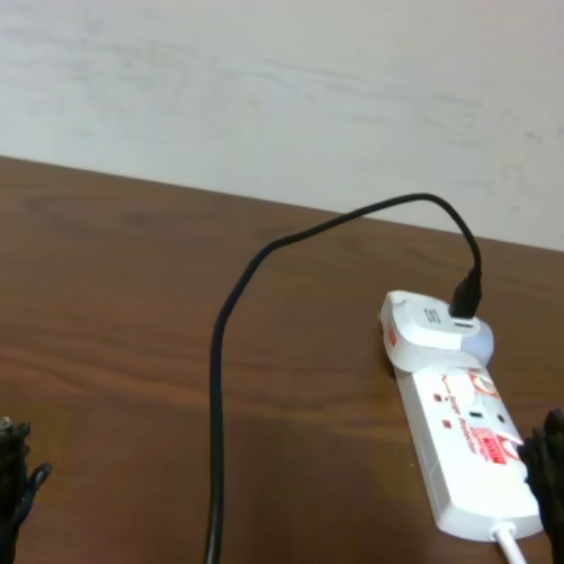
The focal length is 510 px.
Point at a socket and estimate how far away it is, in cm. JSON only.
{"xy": [470, 447], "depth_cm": 29.3}
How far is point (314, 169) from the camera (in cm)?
60.2
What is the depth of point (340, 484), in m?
0.285
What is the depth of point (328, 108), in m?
0.566
